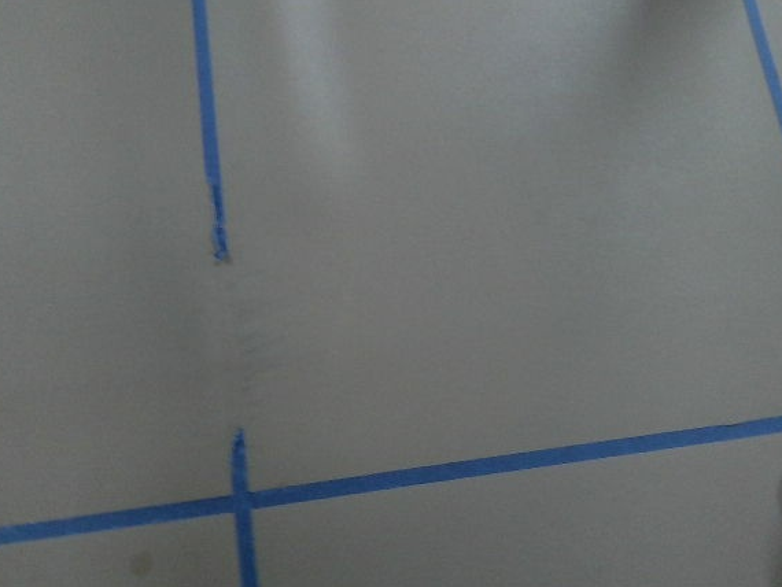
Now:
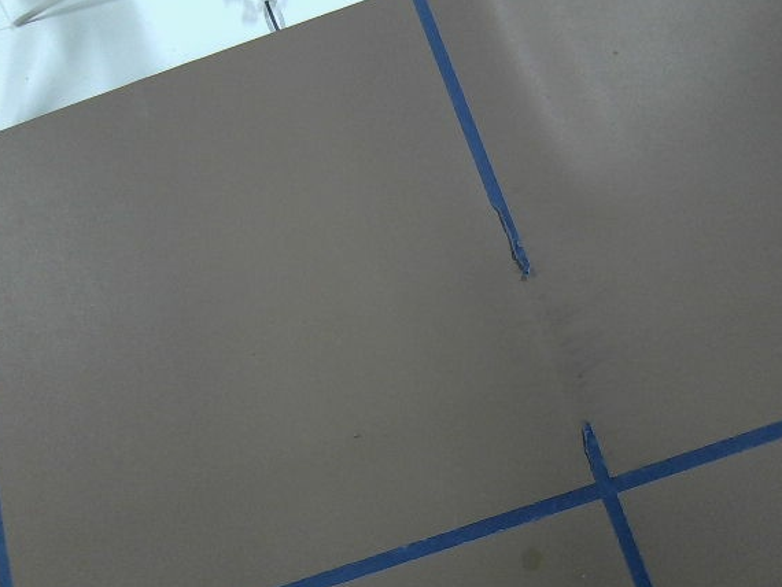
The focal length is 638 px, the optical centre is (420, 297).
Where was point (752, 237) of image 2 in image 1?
[462, 268]
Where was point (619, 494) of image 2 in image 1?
[253, 511]
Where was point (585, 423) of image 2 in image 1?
[238, 428]
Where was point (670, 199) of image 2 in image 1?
[391, 211]
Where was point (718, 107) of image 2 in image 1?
[466, 127]
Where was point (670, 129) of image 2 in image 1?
[412, 138]
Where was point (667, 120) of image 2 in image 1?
[412, 128]
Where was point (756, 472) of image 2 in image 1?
[398, 511]
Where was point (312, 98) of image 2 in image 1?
[44, 19]
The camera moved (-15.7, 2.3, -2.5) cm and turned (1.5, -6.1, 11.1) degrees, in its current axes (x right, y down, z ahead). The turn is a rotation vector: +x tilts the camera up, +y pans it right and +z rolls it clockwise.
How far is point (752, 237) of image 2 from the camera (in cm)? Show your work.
Same point in image 1: (462, 268)
Lens distortion: small
Corrected for the turn = (462, 268) rotated by (-1.5, 6.1, -11.1) degrees = (526, 270)
Shift in x = 526 - 752 = -226 px
Pixels from centre = 526 - 420 = 106 px
Depth = (focal length · move right - pixels from centre · move ahead) / shift = (638 · (-15.7) - 106 · (-2.5)) / (-226) = (-10016.6 - (-265)) / (-226) = -9751.6 / (-226) = 43.1 cm
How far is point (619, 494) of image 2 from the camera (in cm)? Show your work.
Same point in image 1: (253, 511)
Lens distortion: small
Corrected for the turn = (253, 511) rotated by (-1.5, 6.1, -11.1) degrees = (367, 547)
Shift in x = 367 - 619 = -252 px
Pixels from centre = 367 - 420 = -53 px
Depth = (focal length · move right - pixels from centre · move ahead) / shift = (638 · (-15.7) - (-53) · (-2.5)) / (-252) = (-10016.6 - 132.5) / (-252) = -10149.1 / (-252) = 40.3 cm
